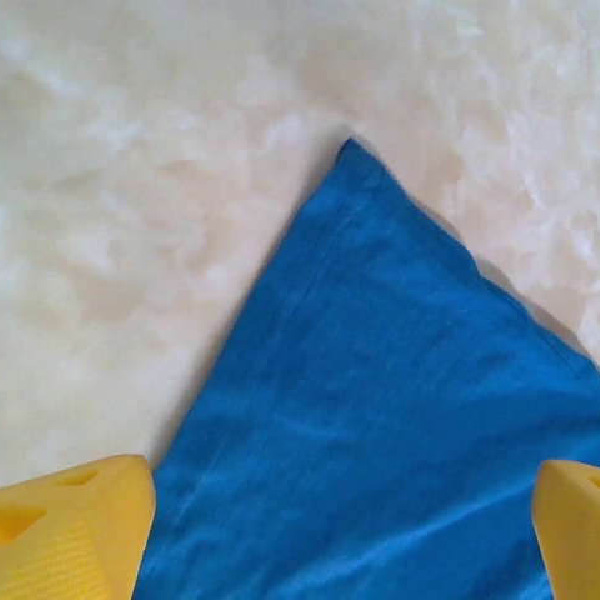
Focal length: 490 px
the blue cloth seen at 370,428 lateral side relative to the gripper: Right
forward gap from fingertips along the tool axis to the blue cloth seen at 370,428: 10 cm
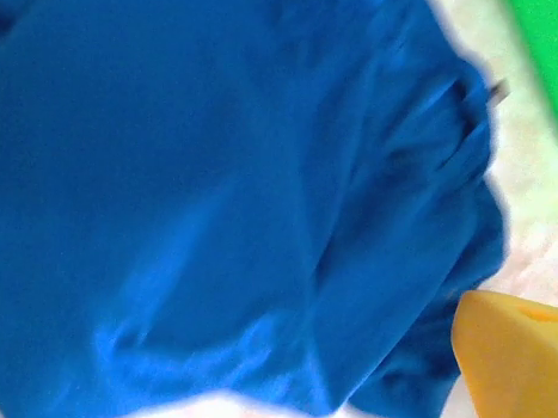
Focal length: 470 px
the blue cloth seen at 195,152 lateral side relative to the gripper: Left
forward gap from fingertips along the tool axis to the blue cloth seen at 195,152: 16 cm
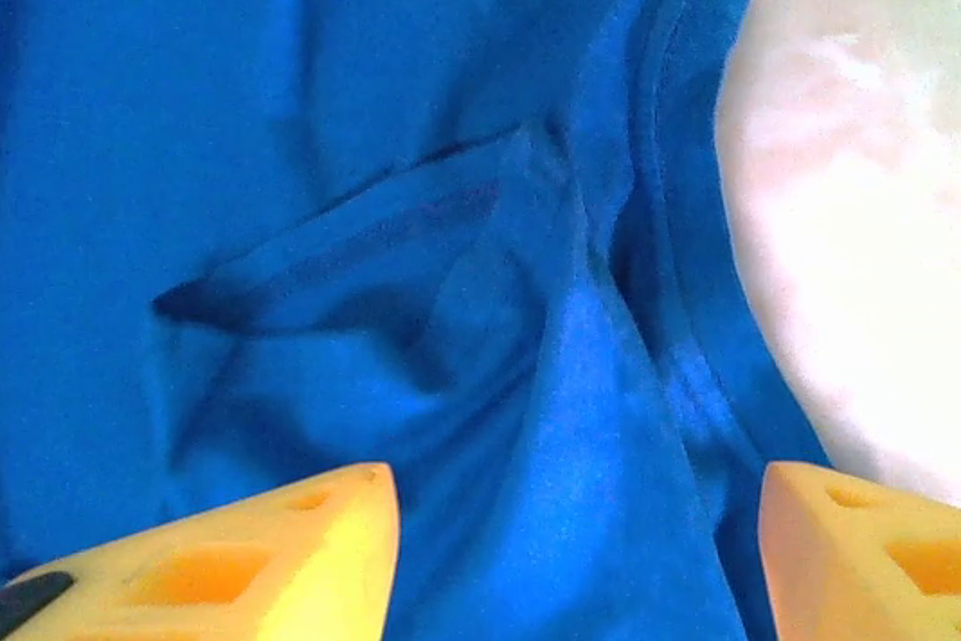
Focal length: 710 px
the blue fabric seen at 360,62 lateral side relative to the gripper: Left
forward gap from fingertips along the tool axis to the blue fabric seen at 360,62: 14 cm
